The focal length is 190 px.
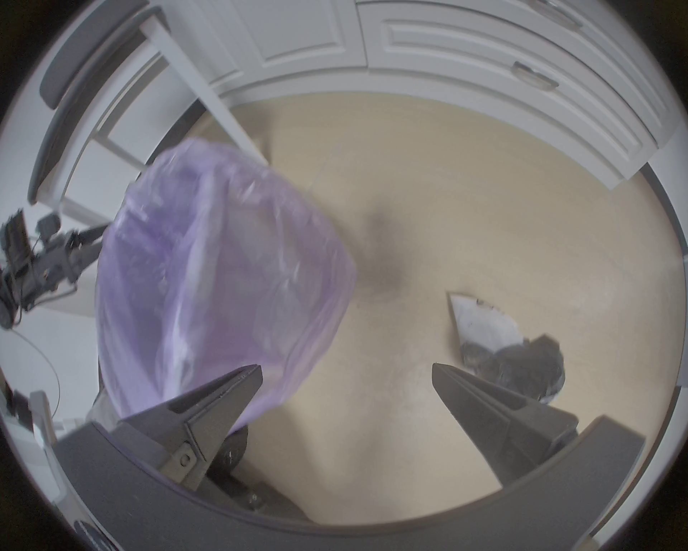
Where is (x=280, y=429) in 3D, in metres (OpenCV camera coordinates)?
(-0.114, 0.278, 0.267)

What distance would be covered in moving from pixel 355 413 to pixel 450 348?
0.581 ft

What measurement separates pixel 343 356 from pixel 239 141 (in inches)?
17.72

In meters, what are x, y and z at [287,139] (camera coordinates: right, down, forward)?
(-0.148, -0.365, 0.417)

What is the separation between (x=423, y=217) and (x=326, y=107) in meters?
0.448

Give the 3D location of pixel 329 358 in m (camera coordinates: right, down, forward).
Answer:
(-0.021, 0.130, 0.280)

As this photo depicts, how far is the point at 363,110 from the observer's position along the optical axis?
38.8 centimetres

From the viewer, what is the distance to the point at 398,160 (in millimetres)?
329

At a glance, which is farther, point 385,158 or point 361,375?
point 385,158

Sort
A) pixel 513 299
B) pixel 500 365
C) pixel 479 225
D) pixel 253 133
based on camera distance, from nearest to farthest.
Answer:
pixel 500 365, pixel 513 299, pixel 479 225, pixel 253 133

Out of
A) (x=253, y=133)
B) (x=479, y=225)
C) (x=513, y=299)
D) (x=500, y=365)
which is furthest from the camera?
(x=253, y=133)

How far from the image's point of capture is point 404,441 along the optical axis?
22.3 cm

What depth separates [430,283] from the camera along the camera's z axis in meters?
0.271

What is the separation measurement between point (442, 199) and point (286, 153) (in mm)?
376

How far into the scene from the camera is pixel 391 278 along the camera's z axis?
0.287m

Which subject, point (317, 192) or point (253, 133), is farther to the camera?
point (253, 133)

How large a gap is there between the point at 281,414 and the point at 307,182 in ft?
1.482

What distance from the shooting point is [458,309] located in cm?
23.0

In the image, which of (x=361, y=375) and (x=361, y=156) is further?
(x=361, y=156)

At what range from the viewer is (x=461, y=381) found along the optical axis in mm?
68

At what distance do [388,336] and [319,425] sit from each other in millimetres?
190

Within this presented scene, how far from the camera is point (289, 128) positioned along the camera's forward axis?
429 mm

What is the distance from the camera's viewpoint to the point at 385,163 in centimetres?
33.4
